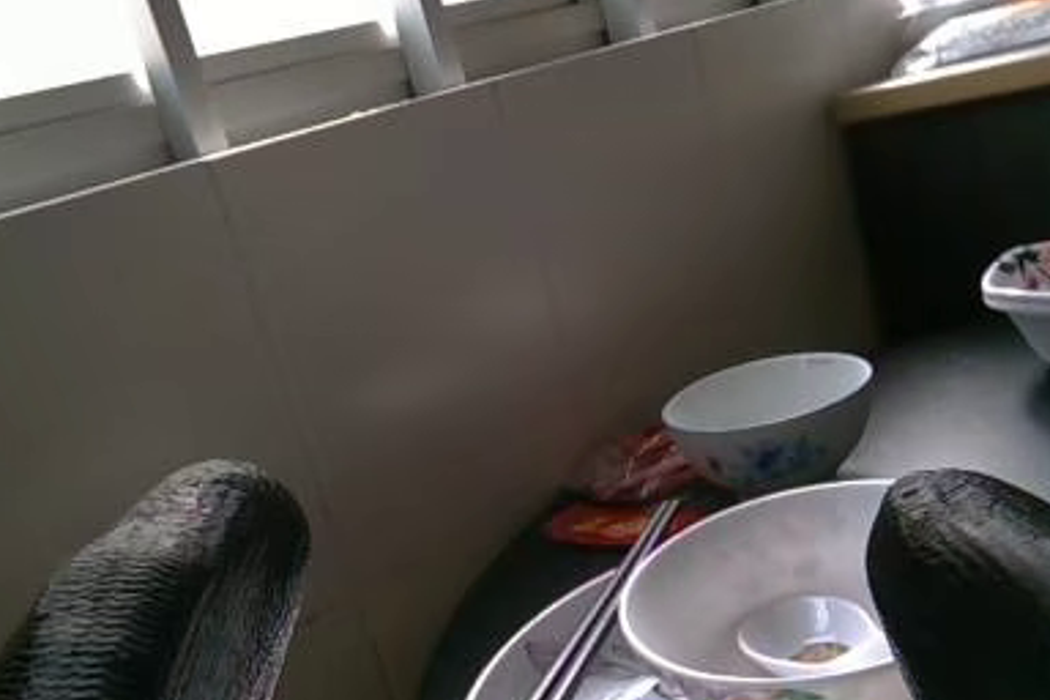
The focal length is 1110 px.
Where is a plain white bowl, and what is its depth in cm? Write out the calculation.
Location: (742, 438)
Endpoints: (678, 442), (869, 404)
Apparent size = sqrt((869 - 678)**2 + (442 - 404)**2) = 195 px
Real size ~ 9.5 cm
Depth = focal length * real size / apparent size = 1110 * 9.5 / 195 = 54.1 cm
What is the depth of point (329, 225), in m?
0.578
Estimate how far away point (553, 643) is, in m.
0.442
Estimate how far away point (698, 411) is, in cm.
60.8
